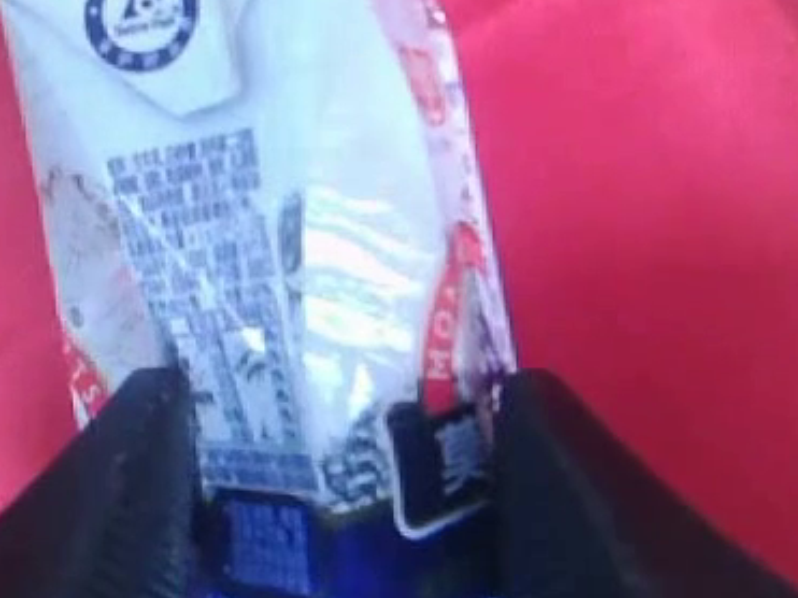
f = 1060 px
Alignment to the small blue-and-white paper carton at pixel x=265, y=216, two components please: lateral and vertical. Measure in mm.
Answer: 9 millimeters left and 32 millimeters up, roughly.
Along the viewing direction, how far away is the small blue-and-white paper carton at pixel x=265, y=216? Measure in mm.
Answer: Looks like 103 millimeters.
